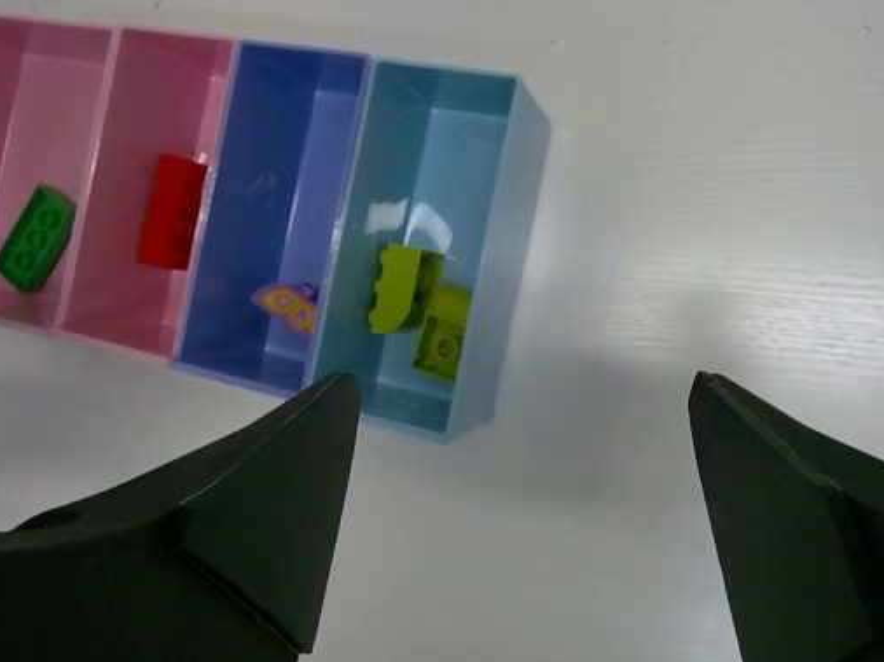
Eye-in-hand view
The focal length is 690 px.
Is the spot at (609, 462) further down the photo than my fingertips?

Yes.

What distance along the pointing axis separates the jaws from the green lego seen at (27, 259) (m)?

0.218 meters.

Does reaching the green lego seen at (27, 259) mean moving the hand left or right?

Left.

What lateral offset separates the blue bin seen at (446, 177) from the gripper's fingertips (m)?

0.044 meters to the left.

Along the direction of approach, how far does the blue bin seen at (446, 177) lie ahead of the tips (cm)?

21.5 centimeters.

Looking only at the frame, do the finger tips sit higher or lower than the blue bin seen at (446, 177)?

Lower.

